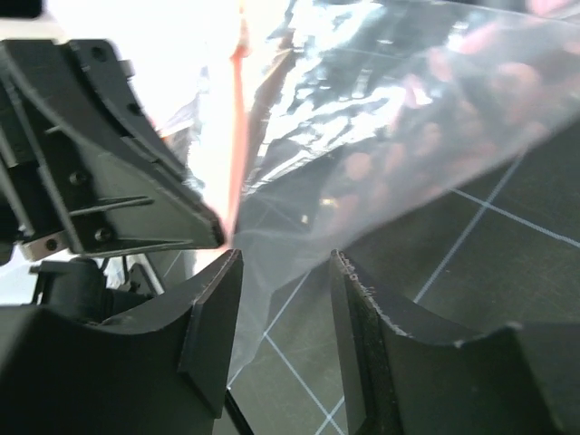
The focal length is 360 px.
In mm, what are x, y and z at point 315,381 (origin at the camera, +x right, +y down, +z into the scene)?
(22, 146, 313)

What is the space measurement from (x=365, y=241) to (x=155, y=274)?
336mm

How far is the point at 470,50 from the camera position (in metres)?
0.322

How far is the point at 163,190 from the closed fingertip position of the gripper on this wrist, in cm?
5.8

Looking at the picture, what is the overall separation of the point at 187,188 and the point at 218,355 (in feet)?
0.243

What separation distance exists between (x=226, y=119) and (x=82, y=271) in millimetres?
365

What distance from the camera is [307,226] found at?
38.0 centimetres

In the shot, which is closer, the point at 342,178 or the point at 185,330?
the point at 185,330

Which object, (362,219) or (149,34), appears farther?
(149,34)

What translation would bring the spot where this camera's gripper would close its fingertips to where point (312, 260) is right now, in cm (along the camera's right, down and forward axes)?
(2.4, 2.6, 21.4)

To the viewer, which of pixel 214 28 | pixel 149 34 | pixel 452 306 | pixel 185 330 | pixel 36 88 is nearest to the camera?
pixel 185 330

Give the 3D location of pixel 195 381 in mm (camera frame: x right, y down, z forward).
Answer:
(-21, 36, 78)

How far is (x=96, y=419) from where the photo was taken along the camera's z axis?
0.151ft

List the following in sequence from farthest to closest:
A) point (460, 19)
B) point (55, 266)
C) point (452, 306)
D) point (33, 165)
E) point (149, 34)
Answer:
point (149, 34) > point (55, 266) > point (460, 19) > point (452, 306) > point (33, 165)

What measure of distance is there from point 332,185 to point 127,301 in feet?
0.992

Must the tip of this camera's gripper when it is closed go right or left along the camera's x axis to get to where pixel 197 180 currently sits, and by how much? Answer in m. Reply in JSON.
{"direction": "left", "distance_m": 0.037}

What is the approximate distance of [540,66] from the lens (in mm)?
286

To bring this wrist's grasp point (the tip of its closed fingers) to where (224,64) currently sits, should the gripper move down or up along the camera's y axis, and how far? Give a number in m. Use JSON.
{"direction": "up", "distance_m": 0.062}

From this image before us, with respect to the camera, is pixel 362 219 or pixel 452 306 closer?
pixel 452 306

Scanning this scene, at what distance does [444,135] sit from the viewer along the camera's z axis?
31.7 centimetres

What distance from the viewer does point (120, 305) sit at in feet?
1.454

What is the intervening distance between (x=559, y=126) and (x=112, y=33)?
0.629m

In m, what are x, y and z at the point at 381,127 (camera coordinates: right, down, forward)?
(0.089, -0.088, 0.348)

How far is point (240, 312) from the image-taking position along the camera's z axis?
0.399m

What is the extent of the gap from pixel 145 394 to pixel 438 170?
1.000 feet

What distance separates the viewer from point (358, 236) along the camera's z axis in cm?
34.0

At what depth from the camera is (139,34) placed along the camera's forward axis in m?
0.598
